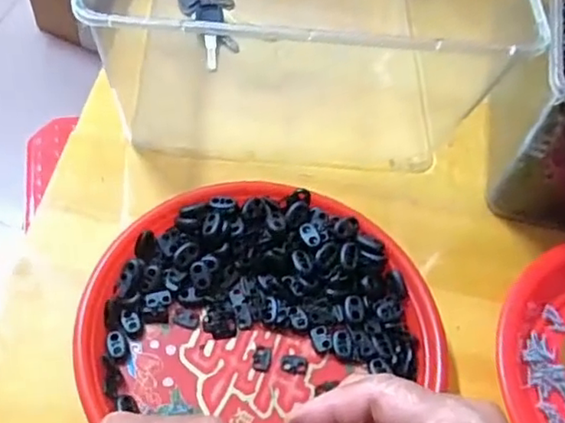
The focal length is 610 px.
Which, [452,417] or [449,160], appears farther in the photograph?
[449,160]

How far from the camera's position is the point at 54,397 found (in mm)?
397

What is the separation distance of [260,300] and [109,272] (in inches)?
4.24

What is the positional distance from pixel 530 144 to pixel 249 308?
22.3 centimetres

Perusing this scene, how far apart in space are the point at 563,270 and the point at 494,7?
0.882 ft

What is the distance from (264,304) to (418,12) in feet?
1.179

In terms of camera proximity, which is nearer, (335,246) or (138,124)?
(335,246)

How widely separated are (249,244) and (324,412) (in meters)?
0.200

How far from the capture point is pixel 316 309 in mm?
431

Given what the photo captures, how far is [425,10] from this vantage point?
634 mm

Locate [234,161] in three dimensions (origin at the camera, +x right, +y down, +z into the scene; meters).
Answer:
(-0.041, -0.041, 0.509)

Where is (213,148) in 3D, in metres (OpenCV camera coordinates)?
(-0.059, -0.052, 0.517)

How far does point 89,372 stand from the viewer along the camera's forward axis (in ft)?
1.211

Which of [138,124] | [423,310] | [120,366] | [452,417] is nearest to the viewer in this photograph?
[452,417]

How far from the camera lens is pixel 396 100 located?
1.812 feet

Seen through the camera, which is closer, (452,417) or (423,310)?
(452,417)

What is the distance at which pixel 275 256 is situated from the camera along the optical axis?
1.438 feet

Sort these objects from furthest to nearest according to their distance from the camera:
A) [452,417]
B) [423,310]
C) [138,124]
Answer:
[138,124] → [423,310] → [452,417]

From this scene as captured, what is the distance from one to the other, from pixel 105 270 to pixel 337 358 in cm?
17.0

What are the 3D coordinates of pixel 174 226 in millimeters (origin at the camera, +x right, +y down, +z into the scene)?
(-78, 11, 436)

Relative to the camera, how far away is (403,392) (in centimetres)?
24.7

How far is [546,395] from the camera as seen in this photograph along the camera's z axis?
43.0cm

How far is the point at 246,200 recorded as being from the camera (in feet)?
1.489
